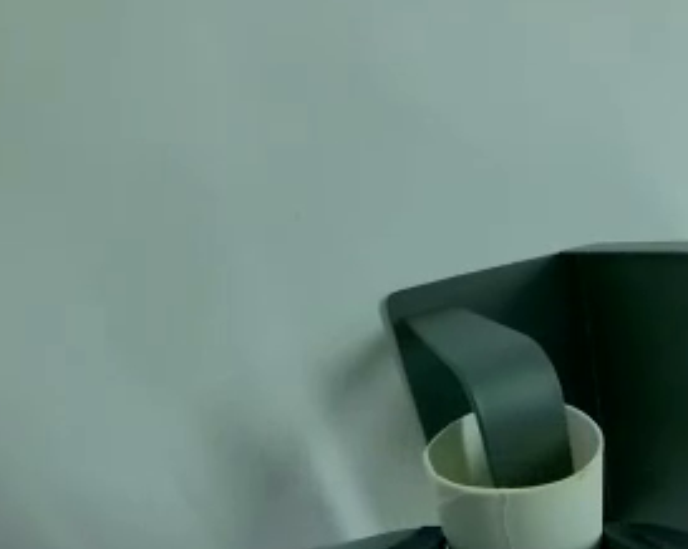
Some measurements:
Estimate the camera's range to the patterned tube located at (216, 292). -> Not in the image.
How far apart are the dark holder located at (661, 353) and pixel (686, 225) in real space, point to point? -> Approximately 117 millimetres.
